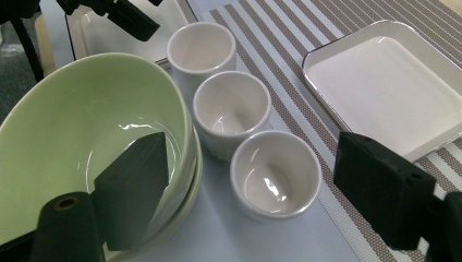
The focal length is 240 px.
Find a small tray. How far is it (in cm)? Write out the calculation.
Position in the image: (384, 82)
Edge pixels: (351, 35), (439, 147)
Size in the image = sqrt((439 - 351)**2 + (147 - 35)**2) = 142 px
Physical size ~ 15.3 cm
Depth = focal length * physical size / size in the image = 240 * 15.3 / 142 = 25.9 cm
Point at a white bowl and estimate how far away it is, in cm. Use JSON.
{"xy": [275, 163], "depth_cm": 21.7}
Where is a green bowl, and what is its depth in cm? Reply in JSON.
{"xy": [108, 100], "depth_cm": 17.8}
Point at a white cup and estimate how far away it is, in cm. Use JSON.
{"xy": [231, 104], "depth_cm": 23.6}
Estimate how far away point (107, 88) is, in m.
0.17
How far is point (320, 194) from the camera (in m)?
0.22
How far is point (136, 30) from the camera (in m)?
0.22
